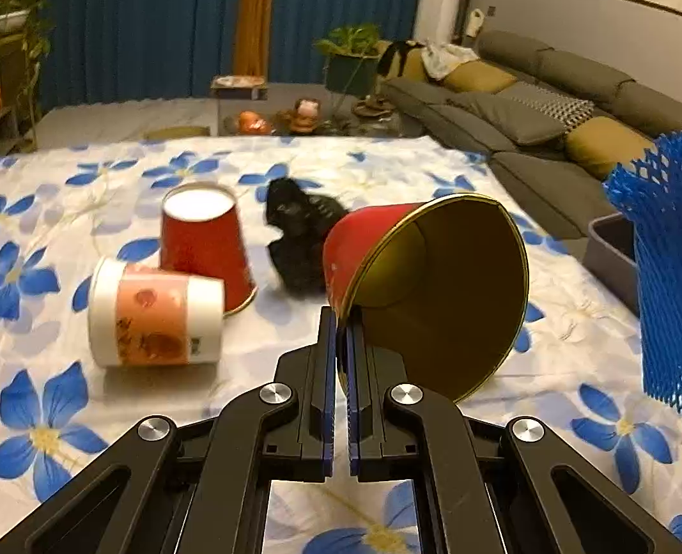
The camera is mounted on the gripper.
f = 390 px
(1) Determine whether the spot at (40, 33) is located at a distance greater than 3 m from the camera. True or false?
Solution: False
(2) how far is the spot at (218, 179) from the spot at (495, 62) in real life
In meters, please.
Solution: 2.72
(3) So how far away from us is the spot at (277, 292) in this picture (meters)?
Solution: 0.31
(4) Compute the depth of the spot at (553, 10) in camera coordinates. In meters, please.
Solution: 1.93
(5) What's farther from the viewpoint: the spot at (131, 169) or the spot at (495, 62)?
Solution: spot at (495, 62)
(6) does the spot at (326, 103) exceed 1 m in distance from the camera
True or false?
Solution: True
